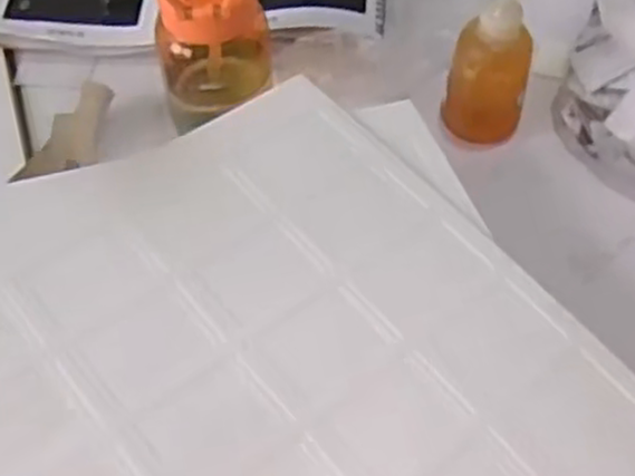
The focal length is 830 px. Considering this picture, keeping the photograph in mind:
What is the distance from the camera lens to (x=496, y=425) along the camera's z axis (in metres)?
0.463

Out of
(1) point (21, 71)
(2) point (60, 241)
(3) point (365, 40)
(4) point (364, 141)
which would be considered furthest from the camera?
(1) point (21, 71)

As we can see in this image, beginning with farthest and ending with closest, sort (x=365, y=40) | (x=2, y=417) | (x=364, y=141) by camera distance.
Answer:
(x=365, y=40)
(x=364, y=141)
(x=2, y=417)

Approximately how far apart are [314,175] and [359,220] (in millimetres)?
47

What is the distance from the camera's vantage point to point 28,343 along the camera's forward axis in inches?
18.14

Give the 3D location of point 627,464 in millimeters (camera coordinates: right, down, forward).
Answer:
(170, 125, 467)

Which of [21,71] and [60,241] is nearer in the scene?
[60,241]

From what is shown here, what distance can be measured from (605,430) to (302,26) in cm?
39.9

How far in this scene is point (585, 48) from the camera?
672mm

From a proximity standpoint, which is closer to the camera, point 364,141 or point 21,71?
point 364,141

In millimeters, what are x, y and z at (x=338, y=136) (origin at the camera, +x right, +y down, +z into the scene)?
(14, -70, 575)

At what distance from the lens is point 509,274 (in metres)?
0.526

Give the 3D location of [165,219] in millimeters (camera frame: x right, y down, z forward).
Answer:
(-97, -12, 525)

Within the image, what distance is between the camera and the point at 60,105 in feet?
2.407

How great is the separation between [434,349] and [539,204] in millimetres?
211

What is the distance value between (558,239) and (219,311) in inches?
10.94

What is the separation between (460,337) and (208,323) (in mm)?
147

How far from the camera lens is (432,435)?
449 mm

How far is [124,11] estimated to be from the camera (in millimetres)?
741

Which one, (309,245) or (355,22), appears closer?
(309,245)

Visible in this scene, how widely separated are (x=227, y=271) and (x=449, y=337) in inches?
5.39

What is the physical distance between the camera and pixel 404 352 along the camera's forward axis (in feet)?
1.563

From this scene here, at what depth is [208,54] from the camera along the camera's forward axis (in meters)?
0.652
